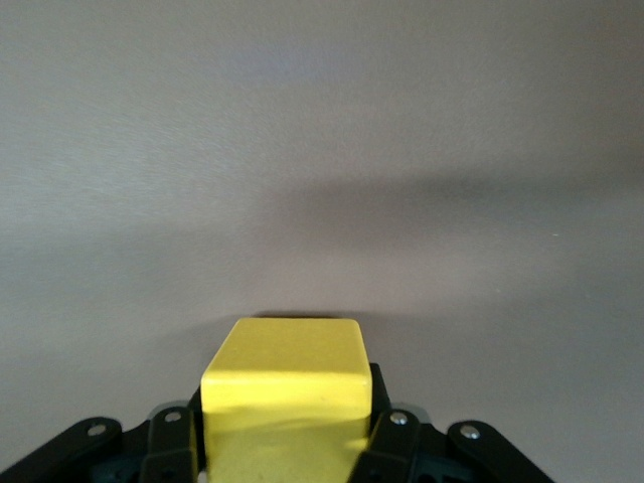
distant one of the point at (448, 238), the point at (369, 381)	the point at (448, 238)
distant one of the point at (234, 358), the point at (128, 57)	the point at (128, 57)
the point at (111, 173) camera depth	0.160 metres
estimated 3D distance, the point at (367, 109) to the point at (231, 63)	0.057 metres
